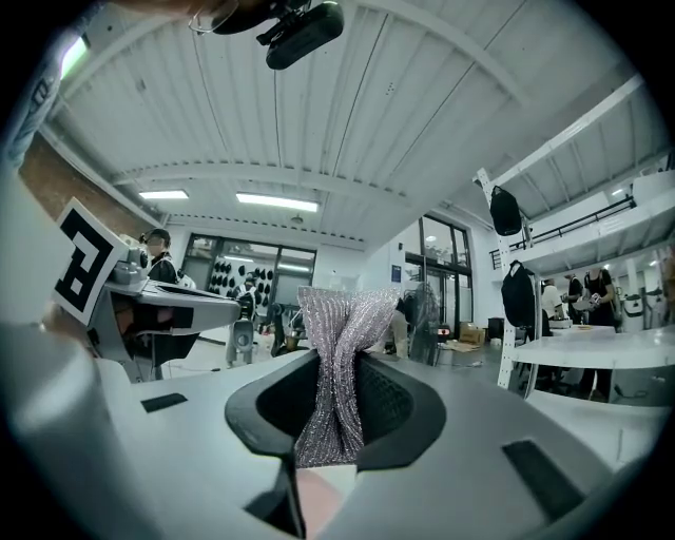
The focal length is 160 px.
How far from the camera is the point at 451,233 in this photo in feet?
16.125

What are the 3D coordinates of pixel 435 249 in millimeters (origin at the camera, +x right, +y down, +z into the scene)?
(3073, -671, 4569)

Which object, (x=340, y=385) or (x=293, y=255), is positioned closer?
(x=340, y=385)

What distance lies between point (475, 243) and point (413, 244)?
8.977ft

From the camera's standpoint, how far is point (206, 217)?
3119mm

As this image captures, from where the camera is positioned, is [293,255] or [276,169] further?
[293,255]

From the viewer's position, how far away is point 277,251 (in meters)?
3.688

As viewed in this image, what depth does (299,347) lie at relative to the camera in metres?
2.317

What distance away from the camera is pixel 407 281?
391.9cm

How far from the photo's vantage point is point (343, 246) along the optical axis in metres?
3.714

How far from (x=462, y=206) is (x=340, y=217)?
4827 millimetres

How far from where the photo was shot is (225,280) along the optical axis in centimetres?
327.1

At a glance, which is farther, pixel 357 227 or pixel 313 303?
pixel 357 227

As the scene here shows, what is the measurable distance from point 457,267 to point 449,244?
2.761 feet

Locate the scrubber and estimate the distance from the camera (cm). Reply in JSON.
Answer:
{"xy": [340, 349], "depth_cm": 9.4}

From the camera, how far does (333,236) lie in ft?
12.188

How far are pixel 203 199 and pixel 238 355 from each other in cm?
302.5

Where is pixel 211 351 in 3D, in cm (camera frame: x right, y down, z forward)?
(-229.5, 146.9, 221.3)
